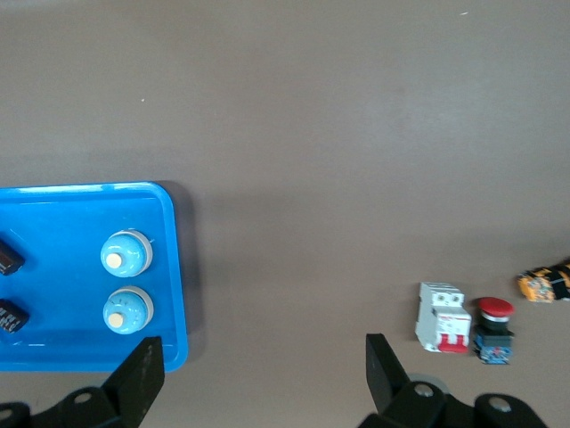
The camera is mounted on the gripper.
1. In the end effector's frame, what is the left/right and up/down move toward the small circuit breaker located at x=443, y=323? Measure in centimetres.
It's 19.1 centimetres right and 8.8 centimetres down.
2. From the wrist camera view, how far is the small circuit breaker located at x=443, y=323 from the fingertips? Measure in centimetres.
30.1 centimetres from the fingertips.
